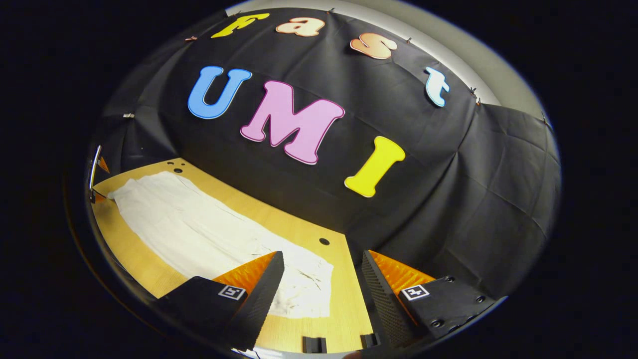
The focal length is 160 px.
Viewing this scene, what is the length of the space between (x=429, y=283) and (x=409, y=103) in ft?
2.593

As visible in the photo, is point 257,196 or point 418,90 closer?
point 418,90

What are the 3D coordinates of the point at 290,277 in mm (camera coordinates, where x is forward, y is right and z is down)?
(404, -89, 325)

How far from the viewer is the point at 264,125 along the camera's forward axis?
64.4cm

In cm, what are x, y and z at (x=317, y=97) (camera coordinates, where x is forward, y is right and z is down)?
(59.9, -1.2, -41.9)

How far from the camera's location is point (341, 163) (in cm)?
71.5

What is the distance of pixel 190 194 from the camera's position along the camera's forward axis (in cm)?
52.8

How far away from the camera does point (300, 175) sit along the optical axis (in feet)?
2.453

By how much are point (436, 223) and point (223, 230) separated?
101.5 cm

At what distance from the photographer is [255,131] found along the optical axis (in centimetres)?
65.2

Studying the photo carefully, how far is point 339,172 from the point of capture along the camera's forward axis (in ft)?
2.404

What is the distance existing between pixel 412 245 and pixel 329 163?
2.290 feet

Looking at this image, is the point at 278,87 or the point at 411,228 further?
the point at 411,228

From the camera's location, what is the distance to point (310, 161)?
71.9 centimetres

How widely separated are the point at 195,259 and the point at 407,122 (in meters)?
0.983

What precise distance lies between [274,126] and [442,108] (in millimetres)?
855

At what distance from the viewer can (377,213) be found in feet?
2.660

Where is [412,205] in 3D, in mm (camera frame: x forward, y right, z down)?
(776, 518, 140)

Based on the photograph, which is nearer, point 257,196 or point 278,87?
point 278,87

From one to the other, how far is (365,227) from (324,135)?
604 millimetres

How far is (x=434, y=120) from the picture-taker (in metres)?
0.586
